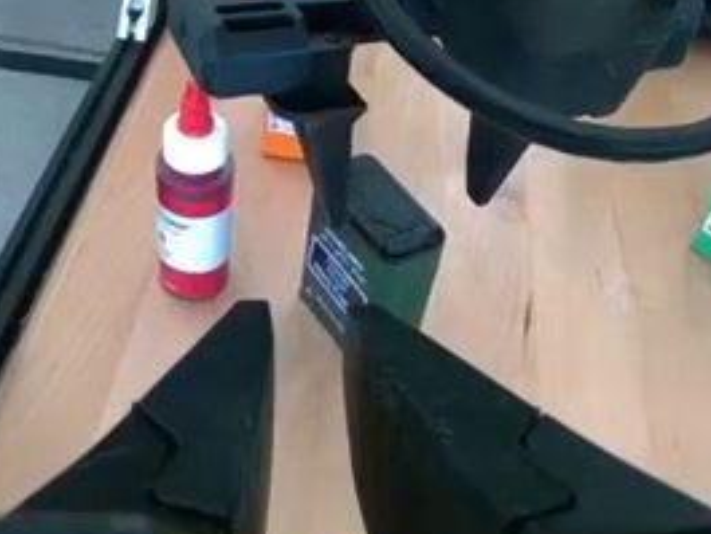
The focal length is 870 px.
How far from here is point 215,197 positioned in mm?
376

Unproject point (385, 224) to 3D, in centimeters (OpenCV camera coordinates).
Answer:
(1.1, -1.8, 35.7)

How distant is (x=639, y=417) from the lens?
414 millimetres

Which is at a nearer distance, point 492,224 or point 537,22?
point 537,22

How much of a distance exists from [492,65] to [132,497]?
0.693 feet

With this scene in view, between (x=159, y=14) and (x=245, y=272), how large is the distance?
244mm

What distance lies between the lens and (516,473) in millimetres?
68

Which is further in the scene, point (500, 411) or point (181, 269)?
point (181, 269)

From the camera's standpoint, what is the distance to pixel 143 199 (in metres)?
0.463

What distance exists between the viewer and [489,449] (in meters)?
0.072

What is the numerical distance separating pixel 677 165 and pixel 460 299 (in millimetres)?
183

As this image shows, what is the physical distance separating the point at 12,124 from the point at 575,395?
5.142 feet

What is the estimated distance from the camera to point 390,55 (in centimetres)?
58.2

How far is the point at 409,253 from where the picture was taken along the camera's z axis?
1.155 feet

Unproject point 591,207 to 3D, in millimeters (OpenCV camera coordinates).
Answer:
(128, -34, 504)

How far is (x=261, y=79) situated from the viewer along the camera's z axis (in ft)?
0.856

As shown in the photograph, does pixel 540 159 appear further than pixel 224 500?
Yes

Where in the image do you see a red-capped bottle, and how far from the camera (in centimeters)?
(194,199), 37.2 centimeters
